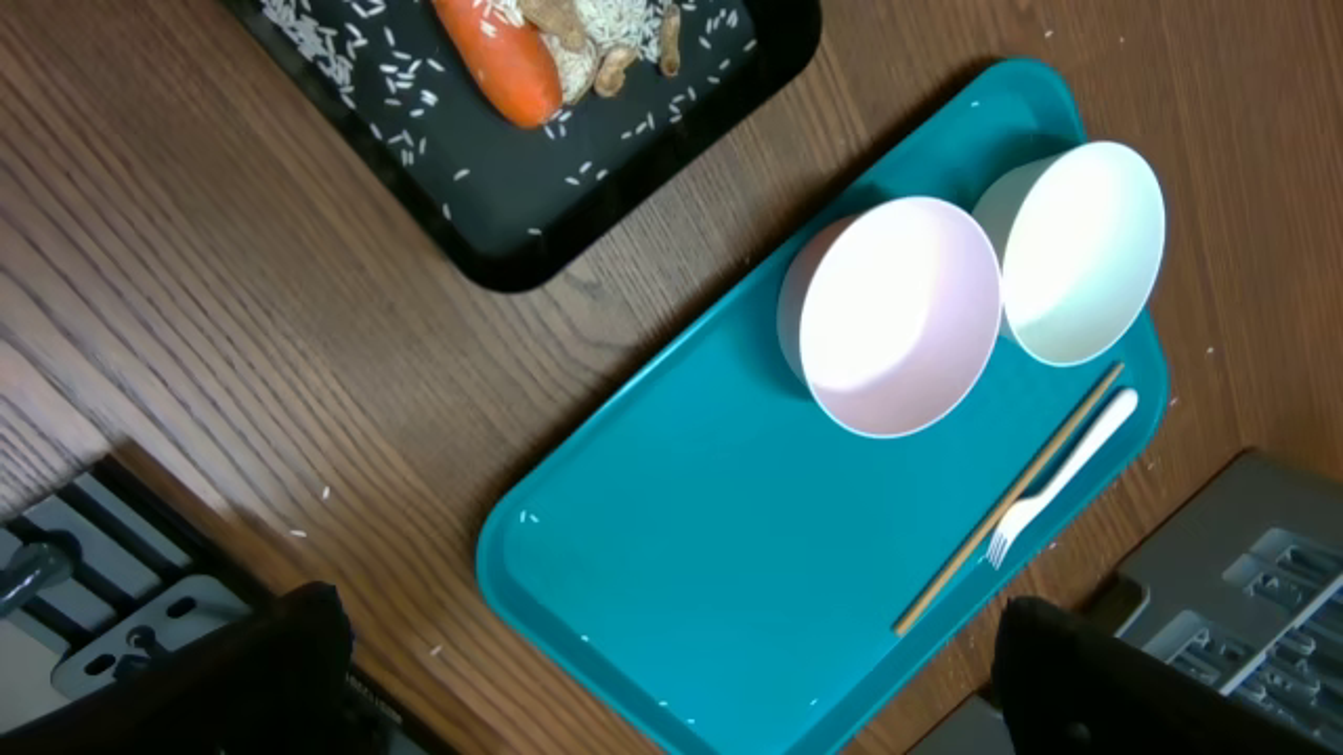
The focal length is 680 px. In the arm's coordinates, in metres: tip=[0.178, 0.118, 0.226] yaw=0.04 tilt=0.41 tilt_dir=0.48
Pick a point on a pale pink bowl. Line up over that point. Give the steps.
Pale pink bowl: pixel (892, 284)
Where the gripper would land: (476, 314)
Gap right in the picture ≈ 0.214 m
Gap up in the picture ≈ 0.007 m
Picture right, in the arm's axes = (cos(yaw), sin(yaw)) = (cos(0.04), sin(0.04)) = (0.999, 0.040)
Picture up, in the arm's axes = (-sin(yaw), cos(yaw)) = (-0.040, 0.999)
Move = gap right · picture right + gap up · picture up = 0.214 · (0.999, 0.040) + 0.007 · (-0.040, 0.999) = (0.214, 0.016) m
Goal = tip + move = (0.178, 0.118) + (0.214, 0.016) = (0.392, 0.134) m
Length of the move = √(0.214² + 0.016²) = 0.215 m
Already lined up (within 0.02 m)? 0.215 ≥ 0.02, so no
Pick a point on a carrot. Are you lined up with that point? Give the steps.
Carrot: pixel (510, 63)
Where the gripper would land: (476, 314)
Gap right in the picture ≈ 0.016 m
Gap up in the picture ≈ 0.101 m
Picture right, in the arm's axes = (cos(yaw), sin(yaw)) = (cos(0.04), sin(0.04)) = (0.999, 0.040)
Picture up, in the arm's axes = (-sin(yaw), cos(yaw)) = (-0.040, 0.999)
Move = gap right · picture right + gap up · picture up = 0.016 · (0.999, 0.040) + 0.101 · (-0.040, 0.999) = (0.012, 0.102) m
Goal = tip + move = (0.178, 0.118) + (0.012, 0.102) = (0.190, 0.220) m
Length of the move = √(0.012² + 0.102²) = 0.103 m
Lined up (within 0.02 m)? 0.103 ≥ 0.02, so no
